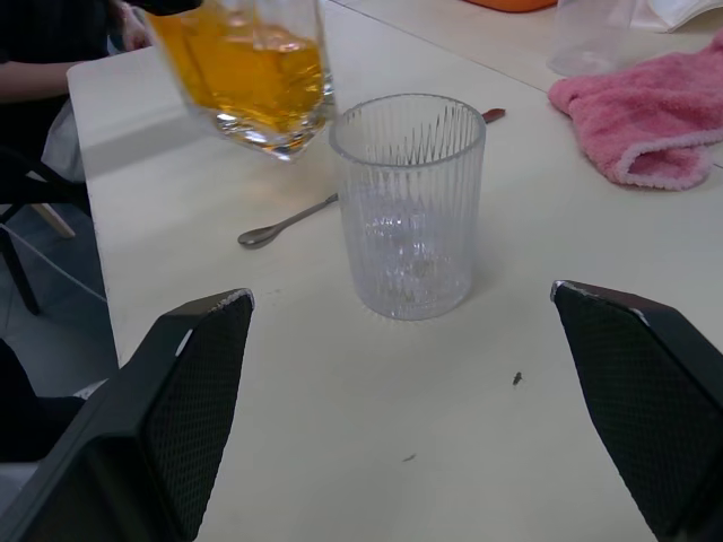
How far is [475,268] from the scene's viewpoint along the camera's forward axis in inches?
10.21

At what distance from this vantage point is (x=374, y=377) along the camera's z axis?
21.4 centimetres

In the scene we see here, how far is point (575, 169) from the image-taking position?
0.316 metres

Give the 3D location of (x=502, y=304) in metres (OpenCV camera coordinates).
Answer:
(0.073, 0.021, 0.238)

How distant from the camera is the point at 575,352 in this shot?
0.313 feet

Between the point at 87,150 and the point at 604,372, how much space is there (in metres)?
0.460

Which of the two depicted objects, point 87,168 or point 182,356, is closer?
point 182,356

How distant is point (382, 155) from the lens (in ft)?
0.752

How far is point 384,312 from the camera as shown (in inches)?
9.39

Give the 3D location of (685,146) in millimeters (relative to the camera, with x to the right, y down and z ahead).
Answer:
(222, -83, 309)

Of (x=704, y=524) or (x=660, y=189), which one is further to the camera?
(x=660, y=189)

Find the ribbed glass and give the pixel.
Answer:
[412, 203]

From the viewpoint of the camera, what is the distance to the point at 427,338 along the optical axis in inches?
8.97

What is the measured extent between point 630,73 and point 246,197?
0.306 meters

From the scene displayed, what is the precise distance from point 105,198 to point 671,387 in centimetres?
38.2

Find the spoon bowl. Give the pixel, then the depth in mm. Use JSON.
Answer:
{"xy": [258, 236], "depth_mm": 294}

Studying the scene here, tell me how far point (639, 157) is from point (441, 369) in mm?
214

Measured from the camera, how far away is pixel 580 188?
30.0 cm

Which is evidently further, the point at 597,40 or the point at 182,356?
the point at 597,40
